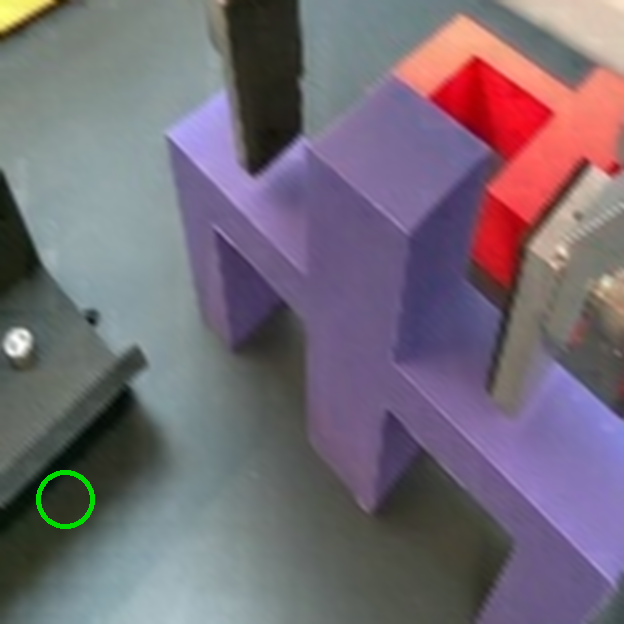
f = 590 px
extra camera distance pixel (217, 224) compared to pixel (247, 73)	3 centimetres
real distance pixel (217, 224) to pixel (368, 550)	9 centimetres
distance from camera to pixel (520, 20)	34 centimetres
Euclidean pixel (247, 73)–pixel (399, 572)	12 centimetres
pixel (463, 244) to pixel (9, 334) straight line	17 centimetres
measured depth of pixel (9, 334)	23 centimetres
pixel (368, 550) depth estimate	19 centimetres
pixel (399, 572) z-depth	19 centimetres
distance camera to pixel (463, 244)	15 centimetres
